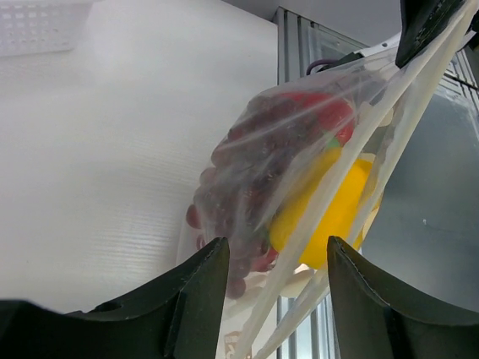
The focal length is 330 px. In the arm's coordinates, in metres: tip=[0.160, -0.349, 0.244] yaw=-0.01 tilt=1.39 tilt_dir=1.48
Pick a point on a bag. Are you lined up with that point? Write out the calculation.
Bag: at (297, 175)
Going straight down, the gripper lands at: (188, 322)
Offset right in the picture ≈ 0.029 m
Offset up in the picture ≈ 0.067 m
Picture right, in the arm's axes = (cos(yaw), sin(yaw)) = (cos(-0.01), sin(-0.01)) = (1.000, -0.010)
Picture up, in the arm's axes = (-sin(yaw), cos(yaw)) = (0.010, 1.000)
Move = offset right · picture right + offset up · picture up = 0.029 · (1.000, -0.010) + 0.067 · (0.010, 1.000) = (0.030, 0.067) m
New position = tip + move = (0.160, -0.349) + (0.030, 0.067) = (0.190, -0.282) m
Length of the move = √(0.030² + 0.067²) = 0.073 m
Lined up (within 0.02 m)? 0.073 ≥ 0.02, so no
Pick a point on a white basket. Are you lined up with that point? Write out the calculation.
White basket: at (36, 25)
Going straight down, the gripper lands at: (188, 322)
Offset right in the picture ≈ -0.203 m
Offset up in the picture ≈ 0.264 m
Picture right, in the arm's axes = (cos(yaw), sin(yaw)) = (cos(-0.01), sin(-0.01)) = (1.000, -0.010)
Picture up, in the arm's axes = (-sin(yaw), cos(yaw)) = (0.010, 1.000)
Move = offset right · picture right + offset up · picture up = -0.203 · (1.000, -0.010) + 0.264 · (0.010, 1.000) = (-0.200, 0.266) m
New position = tip + move = (0.160, -0.349) + (-0.200, 0.266) = (-0.040, -0.083) m
Length of the move = √((-0.200)² + 0.266²) = 0.333 m
Lined up (within 0.02 m)? 0.333 ≥ 0.02, so no
